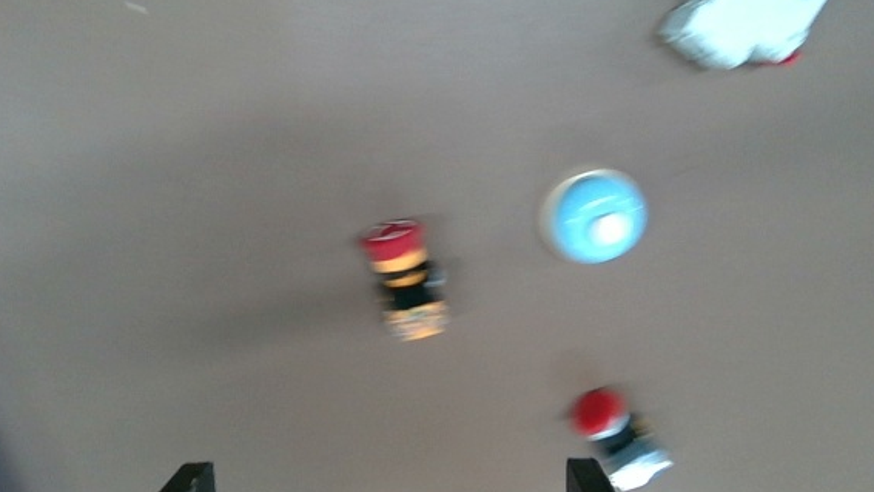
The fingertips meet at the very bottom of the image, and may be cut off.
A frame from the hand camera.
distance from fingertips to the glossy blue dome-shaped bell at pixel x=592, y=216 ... 258 mm
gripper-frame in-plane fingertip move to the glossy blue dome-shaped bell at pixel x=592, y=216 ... 116 mm right and 58 mm up
